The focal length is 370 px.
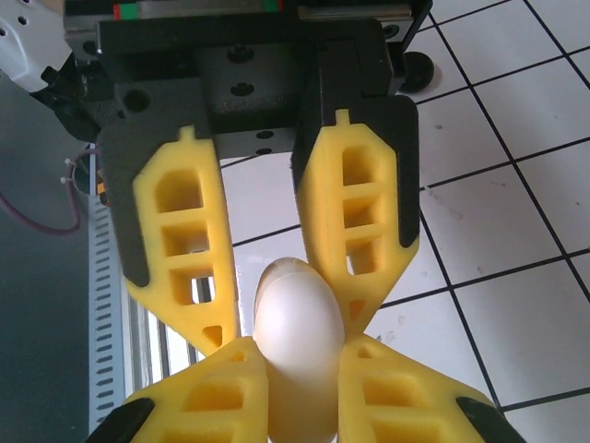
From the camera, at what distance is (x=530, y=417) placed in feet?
0.903

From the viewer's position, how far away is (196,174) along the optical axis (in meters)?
0.088

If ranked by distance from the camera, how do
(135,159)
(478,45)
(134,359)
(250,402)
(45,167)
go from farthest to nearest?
(45,167) → (478,45) → (134,359) → (135,159) → (250,402)

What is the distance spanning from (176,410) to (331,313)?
37mm

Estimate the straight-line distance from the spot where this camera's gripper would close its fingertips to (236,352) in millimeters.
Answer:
20

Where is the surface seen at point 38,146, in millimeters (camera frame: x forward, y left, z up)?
(511, 363, 112)

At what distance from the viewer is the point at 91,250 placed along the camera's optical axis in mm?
423

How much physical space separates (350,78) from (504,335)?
29.1 centimetres

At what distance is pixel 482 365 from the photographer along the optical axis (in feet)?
0.967

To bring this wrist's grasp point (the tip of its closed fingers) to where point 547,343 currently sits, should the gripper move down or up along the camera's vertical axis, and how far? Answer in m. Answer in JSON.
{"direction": "down", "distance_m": 0.061}

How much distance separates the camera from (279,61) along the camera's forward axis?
9.6 centimetres

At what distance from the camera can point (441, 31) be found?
0.428m

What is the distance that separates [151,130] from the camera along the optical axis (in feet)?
0.277

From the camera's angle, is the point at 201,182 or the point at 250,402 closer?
the point at 250,402

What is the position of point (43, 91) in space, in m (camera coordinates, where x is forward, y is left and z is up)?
(0.312, 0.218, 0.116)

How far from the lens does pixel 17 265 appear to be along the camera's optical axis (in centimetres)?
43.1

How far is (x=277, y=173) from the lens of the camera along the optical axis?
1.327ft

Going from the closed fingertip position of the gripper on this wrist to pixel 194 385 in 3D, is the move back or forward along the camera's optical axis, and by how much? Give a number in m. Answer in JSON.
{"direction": "back", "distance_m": 0.026}

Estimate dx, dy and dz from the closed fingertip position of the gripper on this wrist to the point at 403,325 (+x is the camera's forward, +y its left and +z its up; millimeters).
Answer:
(226, -93, -53)

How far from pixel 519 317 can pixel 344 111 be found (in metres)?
0.293

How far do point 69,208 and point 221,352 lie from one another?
47.0 centimetres

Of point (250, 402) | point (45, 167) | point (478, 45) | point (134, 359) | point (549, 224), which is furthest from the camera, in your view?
point (45, 167)

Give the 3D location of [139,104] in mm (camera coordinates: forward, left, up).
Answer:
(88, 38, 29)

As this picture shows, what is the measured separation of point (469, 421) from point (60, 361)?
0.439 m

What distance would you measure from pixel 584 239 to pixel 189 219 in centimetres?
35.6

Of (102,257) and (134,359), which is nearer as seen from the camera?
(134,359)
